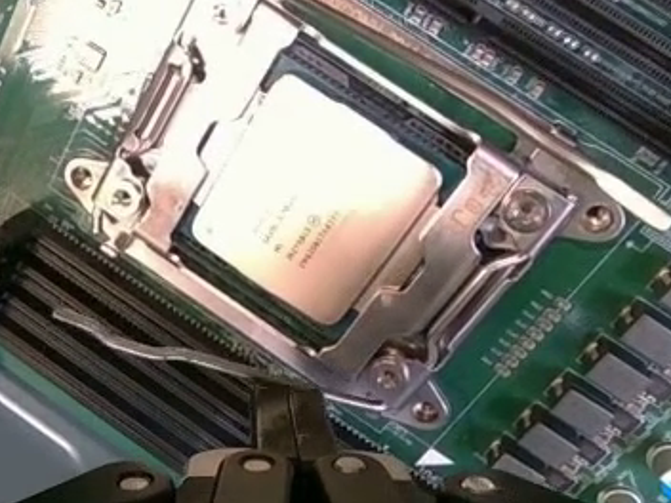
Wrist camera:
Question: Give me the depth of the cpu located at x=315, y=197. No need to be exact.
Answer: 0.15 m.

Question: What's the camera depth reading for point x=635, y=284? No need to be exact.
Answer: 0.15 m.

Question: Depth of point x=170, y=164 from the viewer? No need to be exact.
Answer: 0.16 m.

Question: Need to know the nearer one: point x=323, y=40 or point x=82, y=143.
Answer: Point x=323, y=40.

Question: What depth would a depth sensor at the camera report for point x=283, y=69? No need to be exact.
Answer: 0.15 m.

Question: How far off is point x=323, y=40 from the cpu located at x=315, y=197? No need to be exact.
Answer: 0.03 m.

Question: 0.3 m — is point x=142, y=370 closer than that to the camera? Reply YES or NO.
Answer: YES.

Question: What is the distance between the camera and point x=283, y=290? No need to be exact.
Answer: 0.16 m.

